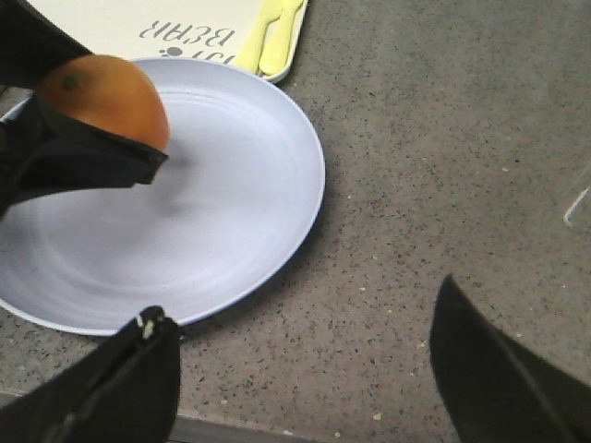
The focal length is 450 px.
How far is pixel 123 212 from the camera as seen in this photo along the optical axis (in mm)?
306

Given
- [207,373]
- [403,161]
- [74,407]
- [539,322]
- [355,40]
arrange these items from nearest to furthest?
1. [74,407]
2. [207,373]
3. [539,322]
4. [403,161]
5. [355,40]

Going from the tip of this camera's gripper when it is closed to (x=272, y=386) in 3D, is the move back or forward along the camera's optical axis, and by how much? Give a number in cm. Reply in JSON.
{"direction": "forward", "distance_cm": 12.6}

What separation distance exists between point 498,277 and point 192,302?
18.7 cm

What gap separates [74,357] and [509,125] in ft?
1.147

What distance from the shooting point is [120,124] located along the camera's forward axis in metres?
0.236

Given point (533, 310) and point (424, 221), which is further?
point (424, 221)

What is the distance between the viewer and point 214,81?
1.164ft

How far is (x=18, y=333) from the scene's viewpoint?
10.11 inches

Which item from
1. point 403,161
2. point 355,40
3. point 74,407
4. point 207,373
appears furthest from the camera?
point 355,40

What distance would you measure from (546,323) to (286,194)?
6.89 inches

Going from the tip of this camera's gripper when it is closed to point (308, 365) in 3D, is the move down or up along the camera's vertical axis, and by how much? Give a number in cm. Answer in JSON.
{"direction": "down", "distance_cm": 5.2}

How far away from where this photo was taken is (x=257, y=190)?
1.036ft

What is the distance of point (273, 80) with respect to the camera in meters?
0.380

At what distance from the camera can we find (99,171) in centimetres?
22.3

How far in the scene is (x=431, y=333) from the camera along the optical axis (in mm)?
115

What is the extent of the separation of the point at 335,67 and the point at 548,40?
21.5cm

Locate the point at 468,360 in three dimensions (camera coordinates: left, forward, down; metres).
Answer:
(-0.036, 0.094, 0.031)

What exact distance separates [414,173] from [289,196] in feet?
0.322

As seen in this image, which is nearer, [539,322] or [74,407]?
[74,407]

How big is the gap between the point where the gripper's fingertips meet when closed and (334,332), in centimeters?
15.1

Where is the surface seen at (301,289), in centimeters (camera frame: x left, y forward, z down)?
(-0.5, 27.7, 4.8)

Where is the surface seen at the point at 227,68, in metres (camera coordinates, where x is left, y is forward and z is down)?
(0.050, 0.350, -0.109)

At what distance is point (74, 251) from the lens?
0.941 feet

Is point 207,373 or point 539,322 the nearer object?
point 207,373

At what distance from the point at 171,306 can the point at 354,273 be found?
0.111 m

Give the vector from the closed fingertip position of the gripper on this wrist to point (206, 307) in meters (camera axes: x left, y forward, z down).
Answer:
(0.050, 0.130, 0.021)
